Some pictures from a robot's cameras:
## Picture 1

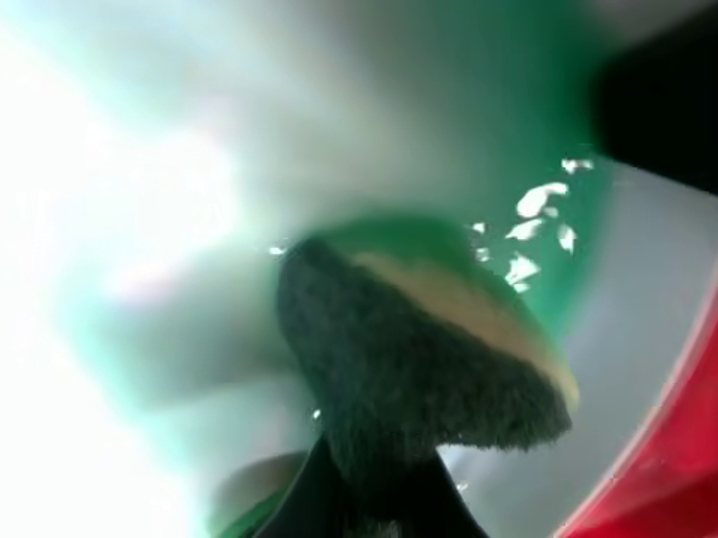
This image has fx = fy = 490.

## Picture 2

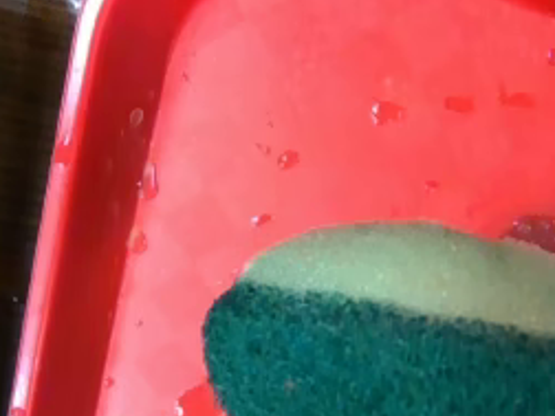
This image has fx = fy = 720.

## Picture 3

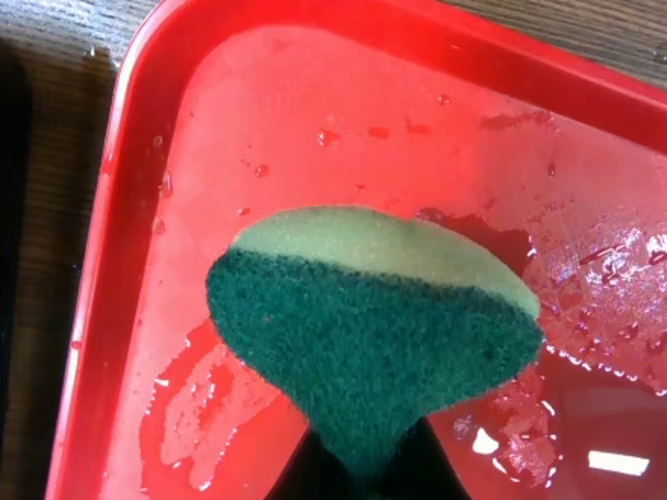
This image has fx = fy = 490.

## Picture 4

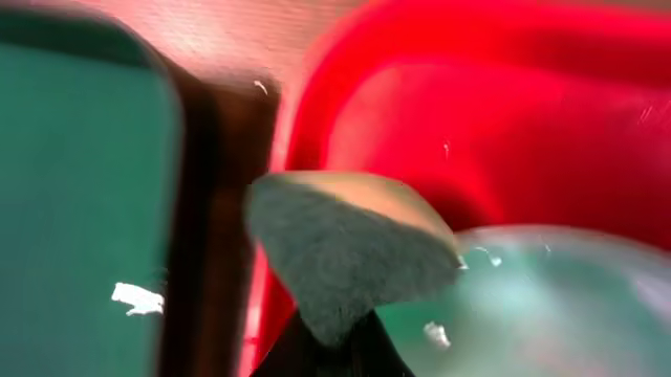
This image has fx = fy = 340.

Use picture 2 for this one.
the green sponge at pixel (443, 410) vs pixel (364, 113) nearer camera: green sponge at pixel (443, 410)
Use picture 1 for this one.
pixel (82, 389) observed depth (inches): 3
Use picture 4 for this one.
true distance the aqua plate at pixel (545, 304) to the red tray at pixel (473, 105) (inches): 3
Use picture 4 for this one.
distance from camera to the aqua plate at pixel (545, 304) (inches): 4
